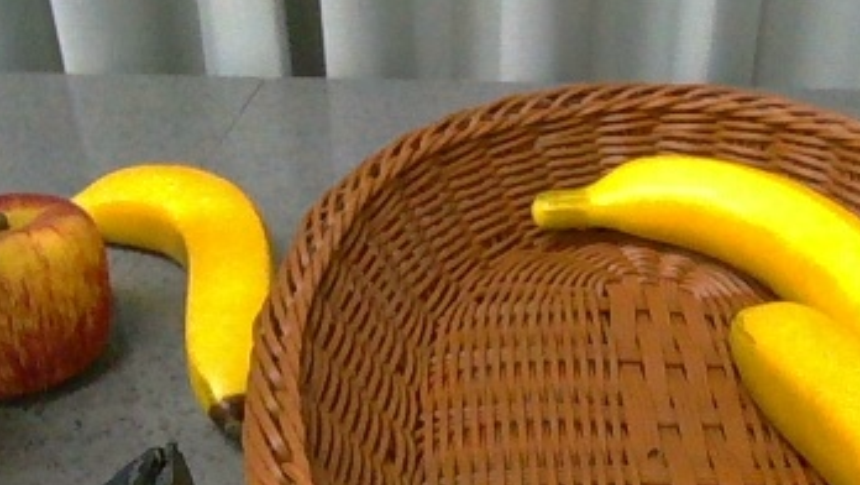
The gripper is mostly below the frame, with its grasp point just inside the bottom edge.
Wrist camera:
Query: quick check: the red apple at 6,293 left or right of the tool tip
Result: Left
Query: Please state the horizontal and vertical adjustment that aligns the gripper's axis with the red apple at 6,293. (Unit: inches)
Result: 6.7in left; 4.3in down
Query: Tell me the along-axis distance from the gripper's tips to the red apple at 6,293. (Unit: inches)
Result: 7.9in
